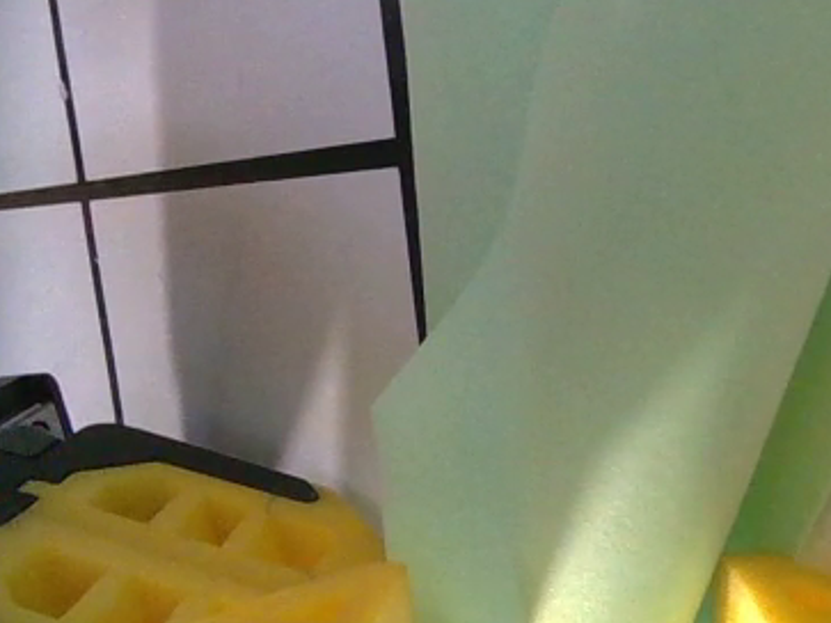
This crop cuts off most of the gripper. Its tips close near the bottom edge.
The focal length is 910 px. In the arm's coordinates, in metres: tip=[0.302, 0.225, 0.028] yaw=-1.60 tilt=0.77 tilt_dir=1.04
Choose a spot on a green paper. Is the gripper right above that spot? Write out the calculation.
Green paper: at (575, 424)
Going straight down, the gripper lands at: (567, 600)
Error right in the image ≈ -0.004 m
Error up in the image ≈ 0.017 m
Image right, in the arm's axes = (cos(yaw), sin(yaw)) = (cos(-1.60), sin(-1.60)) = (-0.029, -1.000)
Image up, in the arm's axes = (-sin(yaw), cos(yaw)) = (1.000, -0.029)
Move = error right · image right + error up · image up = -0.004 · (-0.029, -1.000) + 0.017 · (1.000, -0.029) = (0.017, 0.004) m
Target = tip + move = (0.302, 0.225) + (0.017, 0.004) = (0.319, 0.229) m
Length of the move = √(0.017² + 0.004²) = 0.017 m
Lined up (within 0.02 m)? 0.017 < 0.02, so yes
